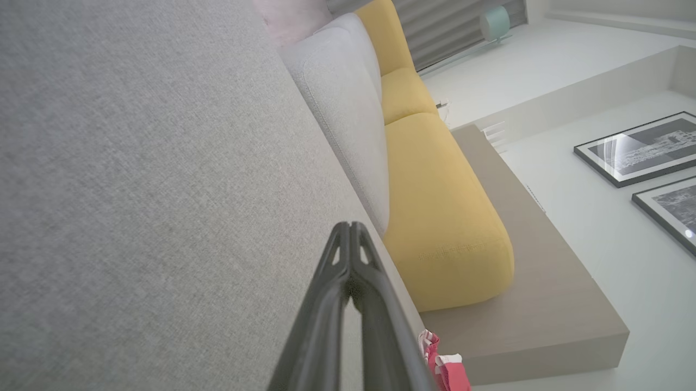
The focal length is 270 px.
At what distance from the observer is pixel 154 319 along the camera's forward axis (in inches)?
5.20

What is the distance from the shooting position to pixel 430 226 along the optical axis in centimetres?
85.2

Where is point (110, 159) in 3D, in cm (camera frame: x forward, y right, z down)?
(13.1, -12.2, -2.5)

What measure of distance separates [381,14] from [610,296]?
2.723 metres

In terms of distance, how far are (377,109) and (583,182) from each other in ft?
3.952

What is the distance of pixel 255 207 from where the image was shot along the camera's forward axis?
21.6 centimetres

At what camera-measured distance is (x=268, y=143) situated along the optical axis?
0.260m

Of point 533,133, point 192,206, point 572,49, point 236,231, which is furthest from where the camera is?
point 572,49

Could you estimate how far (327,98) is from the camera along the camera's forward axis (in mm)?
615

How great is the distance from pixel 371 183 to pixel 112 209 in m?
0.646

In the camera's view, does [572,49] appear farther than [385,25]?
No

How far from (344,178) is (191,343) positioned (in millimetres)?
350

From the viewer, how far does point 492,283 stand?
2.698 feet

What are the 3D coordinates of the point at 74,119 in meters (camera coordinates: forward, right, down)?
(0.121, -0.132, -0.043)

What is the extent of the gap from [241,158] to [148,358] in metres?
0.147

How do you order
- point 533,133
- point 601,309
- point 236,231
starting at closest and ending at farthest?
1. point 236,231
2. point 601,309
3. point 533,133

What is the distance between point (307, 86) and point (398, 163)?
0.746 meters

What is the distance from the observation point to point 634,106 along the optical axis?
5.418ft

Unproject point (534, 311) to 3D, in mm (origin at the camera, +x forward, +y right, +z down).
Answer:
(818, 589, 331)

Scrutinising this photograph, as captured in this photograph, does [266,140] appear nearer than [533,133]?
Yes

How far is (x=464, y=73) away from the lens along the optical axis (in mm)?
2680

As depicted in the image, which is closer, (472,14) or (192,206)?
(192,206)

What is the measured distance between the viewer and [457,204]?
87.6 cm
